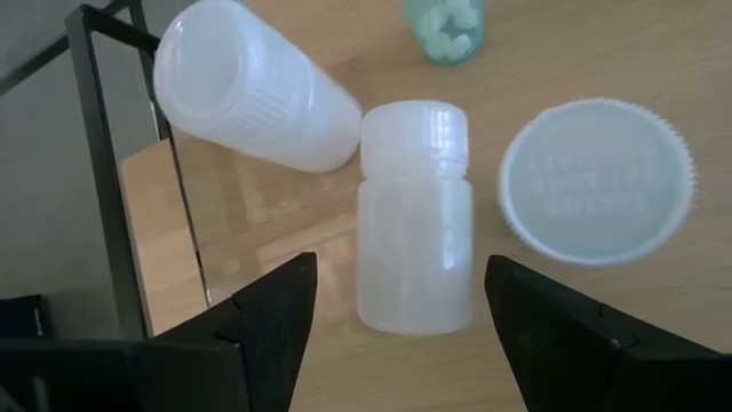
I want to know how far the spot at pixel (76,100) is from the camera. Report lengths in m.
Approximately 1.703 m.

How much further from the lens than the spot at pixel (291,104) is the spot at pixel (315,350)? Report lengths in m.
The spot at pixel (315,350) is 0.044 m farther back.

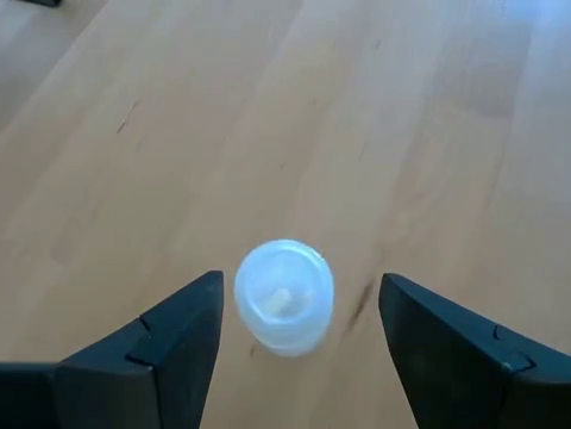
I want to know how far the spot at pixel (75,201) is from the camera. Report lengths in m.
Approximately 0.204 m.

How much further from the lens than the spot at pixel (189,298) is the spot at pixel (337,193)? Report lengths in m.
The spot at pixel (337,193) is 0.115 m farther back.

